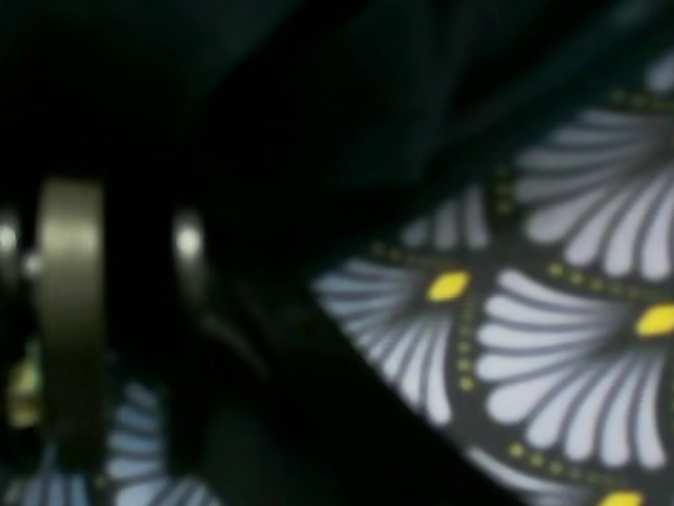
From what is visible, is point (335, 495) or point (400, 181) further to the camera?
point (400, 181)

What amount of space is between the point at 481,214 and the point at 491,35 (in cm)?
2.7

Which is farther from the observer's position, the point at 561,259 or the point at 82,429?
the point at 561,259

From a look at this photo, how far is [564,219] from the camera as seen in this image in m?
0.125

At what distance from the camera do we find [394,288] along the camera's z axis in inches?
4.97

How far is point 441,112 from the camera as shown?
0.115 metres

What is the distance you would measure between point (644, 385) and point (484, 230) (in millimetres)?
30

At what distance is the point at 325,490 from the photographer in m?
0.067

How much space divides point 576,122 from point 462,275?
28 millimetres

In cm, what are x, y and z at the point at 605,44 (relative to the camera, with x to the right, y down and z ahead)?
(3.5, -2.9, 12.0)

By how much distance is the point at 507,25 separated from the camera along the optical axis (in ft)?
0.379

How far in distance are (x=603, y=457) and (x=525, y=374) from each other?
0.015 m

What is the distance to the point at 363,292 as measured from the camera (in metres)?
0.126

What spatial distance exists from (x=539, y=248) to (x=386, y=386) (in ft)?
0.183

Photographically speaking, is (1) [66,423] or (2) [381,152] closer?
(1) [66,423]

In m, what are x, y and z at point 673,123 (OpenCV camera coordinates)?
(0.045, -0.018, 0.125)

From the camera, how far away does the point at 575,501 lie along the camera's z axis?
123mm

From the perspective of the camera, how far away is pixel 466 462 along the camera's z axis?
70 millimetres

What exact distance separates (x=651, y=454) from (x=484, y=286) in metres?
0.032

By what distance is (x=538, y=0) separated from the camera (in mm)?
116

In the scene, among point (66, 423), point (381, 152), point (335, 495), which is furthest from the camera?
point (381, 152)

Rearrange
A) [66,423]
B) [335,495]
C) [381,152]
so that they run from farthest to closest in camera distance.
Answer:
[381,152], [66,423], [335,495]

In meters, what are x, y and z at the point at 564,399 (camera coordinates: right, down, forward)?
(0.031, 0.022, 0.124)
